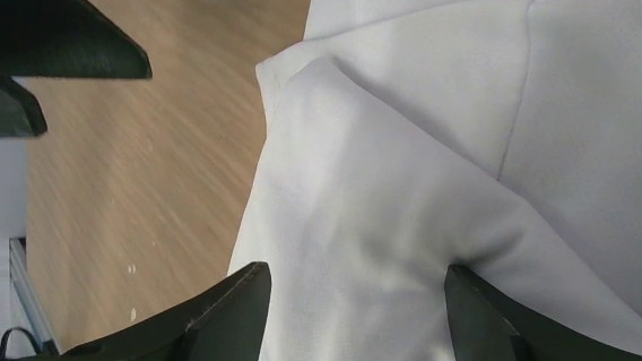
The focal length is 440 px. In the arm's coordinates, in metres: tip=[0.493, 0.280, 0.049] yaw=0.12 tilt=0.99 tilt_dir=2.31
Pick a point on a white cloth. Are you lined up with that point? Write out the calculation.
White cloth: at (421, 125)
Going straight down, the gripper lands at: (363, 272)
Error right in the image ≈ 0.015 m
Error up in the image ≈ 0.051 m
Image right, in the arm's axes = (cos(yaw), sin(yaw)) = (cos(0.12), sin(0.12)) = (0.993, 0.120)
Image up, in the arm's axes = (-sin(yaw), cos(yaw)) = (-0.120, 0.993)
Move = error right * image right + error up * image up = 0.015 * (0.993, 0.120) + 0.051 * (-0.120, 0.993) = (0.009, 0.052) m
New position = tip + move = (0.493, 0.280) + (0.009, 0.052) = (0.502, 0.332) m
Length of the move = sqrt(0.009^2 + 0.052^2) = 0.053 m
Lined up (within 0.02 m)? 0.053 >= 0.02, so no
